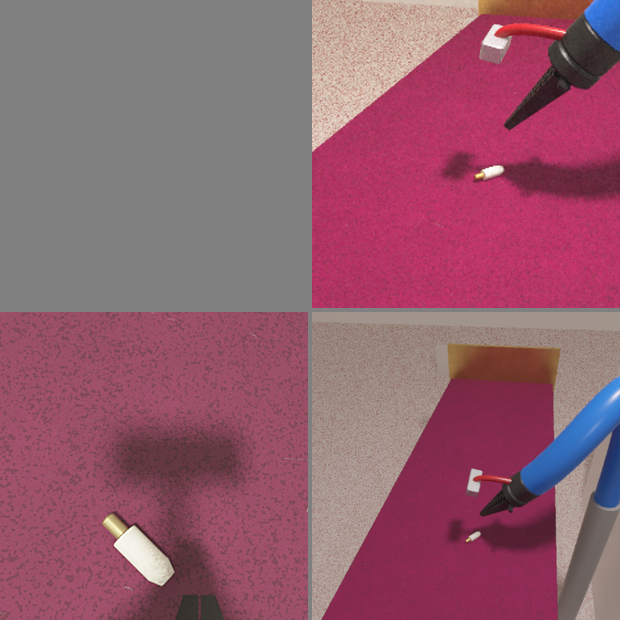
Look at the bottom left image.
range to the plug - 6 inches
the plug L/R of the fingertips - Left
